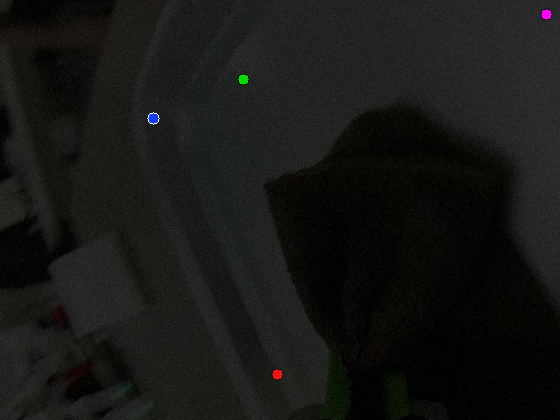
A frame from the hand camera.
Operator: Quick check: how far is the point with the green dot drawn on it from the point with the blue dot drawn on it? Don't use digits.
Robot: ninety-three millimetres
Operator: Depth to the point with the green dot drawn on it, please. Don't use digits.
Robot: two hundred eighteen millimetres
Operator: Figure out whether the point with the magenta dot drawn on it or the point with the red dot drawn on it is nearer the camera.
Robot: the point with the magenta dot drawn on it
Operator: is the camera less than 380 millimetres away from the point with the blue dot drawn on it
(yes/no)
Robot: yes
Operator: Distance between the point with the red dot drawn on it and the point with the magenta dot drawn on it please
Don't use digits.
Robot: two hundred fifty-six millimetres
